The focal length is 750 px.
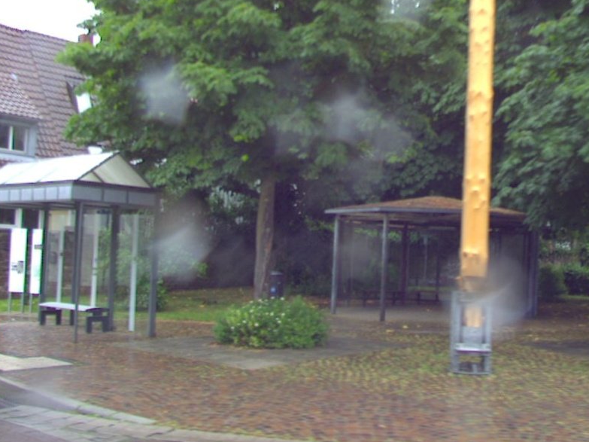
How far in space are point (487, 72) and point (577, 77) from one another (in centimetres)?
410

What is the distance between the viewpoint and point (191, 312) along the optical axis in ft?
60.6

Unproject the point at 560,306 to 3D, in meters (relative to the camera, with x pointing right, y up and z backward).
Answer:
(7.55, -2.37, -20.67)

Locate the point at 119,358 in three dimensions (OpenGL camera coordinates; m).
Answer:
(-2.35, -1.82, -10.39)

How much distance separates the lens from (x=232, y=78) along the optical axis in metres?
9.63

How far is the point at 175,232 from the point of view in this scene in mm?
25898

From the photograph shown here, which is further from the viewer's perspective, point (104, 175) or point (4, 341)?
point (104, 175)

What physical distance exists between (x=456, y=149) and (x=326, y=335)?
38.6 ft

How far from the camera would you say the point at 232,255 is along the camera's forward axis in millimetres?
27198

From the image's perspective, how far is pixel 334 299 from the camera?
73.8ft

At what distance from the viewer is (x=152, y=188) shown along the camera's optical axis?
13271 millimetres

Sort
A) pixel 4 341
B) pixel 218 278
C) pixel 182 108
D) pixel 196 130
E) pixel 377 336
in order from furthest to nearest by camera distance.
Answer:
1. pixel 218 278
2. pixel 377 336
3. pixel 182 108
4. pixel 196 130
5. pixel 4 341

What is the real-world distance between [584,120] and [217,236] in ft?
55.7

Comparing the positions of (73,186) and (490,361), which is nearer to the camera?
(490,361)

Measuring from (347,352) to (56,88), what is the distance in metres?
22.9

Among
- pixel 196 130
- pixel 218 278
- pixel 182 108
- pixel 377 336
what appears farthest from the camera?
pixel 218 278

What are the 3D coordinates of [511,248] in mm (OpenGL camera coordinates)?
(7061, -854, -23806)

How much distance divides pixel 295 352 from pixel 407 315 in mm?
7333

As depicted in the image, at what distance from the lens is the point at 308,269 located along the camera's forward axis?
25.7 m

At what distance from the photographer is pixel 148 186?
525 inches

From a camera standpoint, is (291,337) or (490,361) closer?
(490,361)

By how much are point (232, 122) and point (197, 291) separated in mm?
14465

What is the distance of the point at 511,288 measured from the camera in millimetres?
23569
